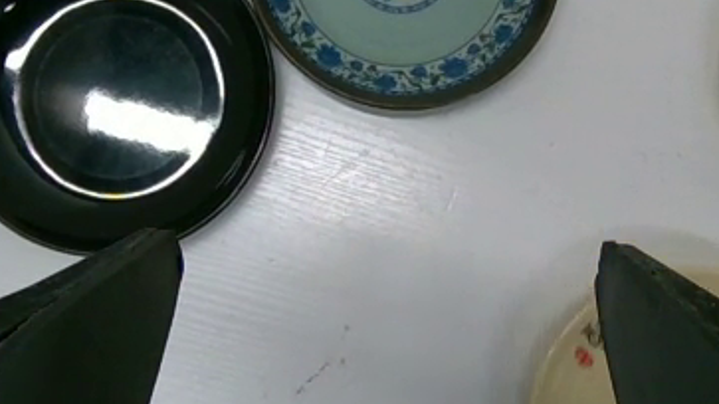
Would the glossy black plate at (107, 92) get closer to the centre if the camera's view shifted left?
yes
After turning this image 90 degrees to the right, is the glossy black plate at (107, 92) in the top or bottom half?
top
